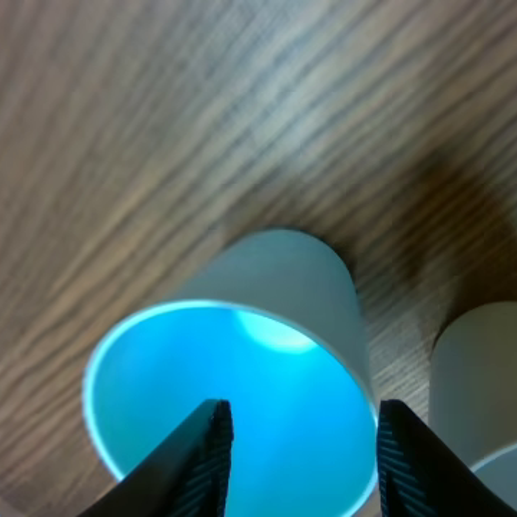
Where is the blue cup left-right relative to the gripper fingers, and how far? left by 19 mm
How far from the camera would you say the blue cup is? ~200 mm
